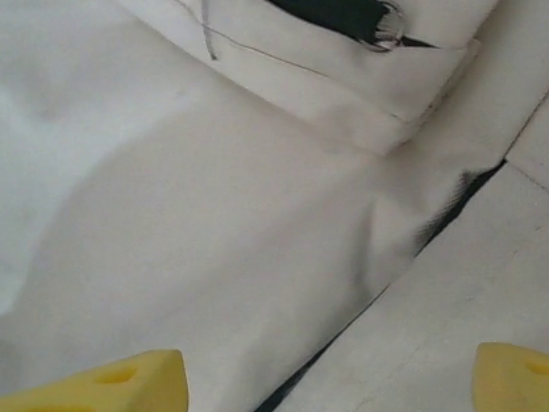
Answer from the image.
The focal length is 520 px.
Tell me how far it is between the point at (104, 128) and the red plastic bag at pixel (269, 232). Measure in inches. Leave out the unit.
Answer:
Not in the image
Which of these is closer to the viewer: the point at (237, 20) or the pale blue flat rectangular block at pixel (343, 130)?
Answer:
Not in frame
Point to the student bag.
Answer:
(166, 163)
What depth does the camera see the point at (319, 283) at in inches? Leave out the unit.
Answer:
5.7
